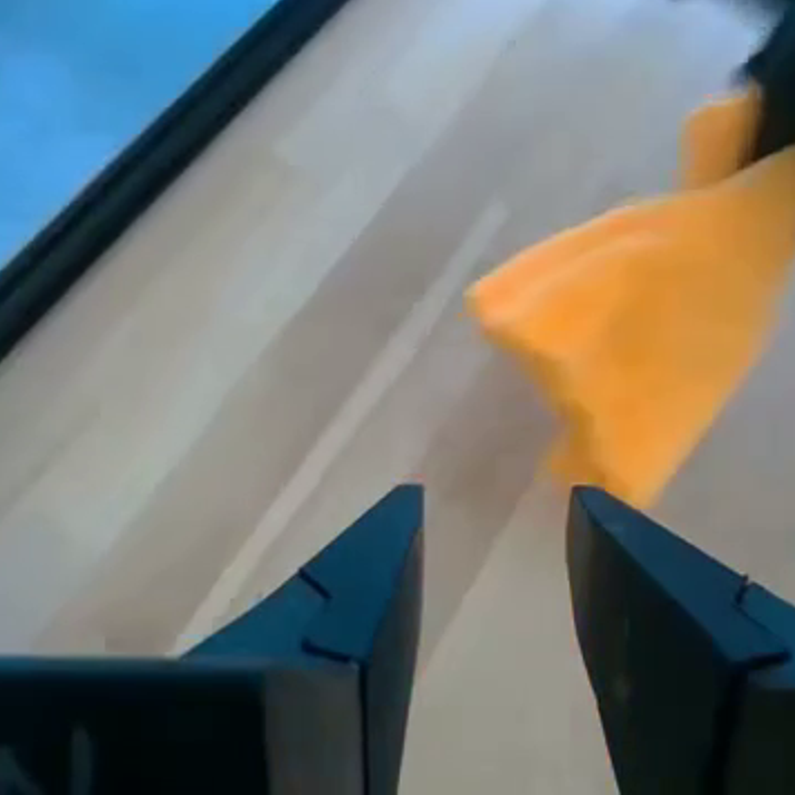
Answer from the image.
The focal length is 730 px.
**Question:** What's the spacing between the jaw tips and the bright orange microfiber cloth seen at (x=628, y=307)? I need it in m. Roughly is fine. Return JSON.
**Answer:** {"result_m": 0.16}

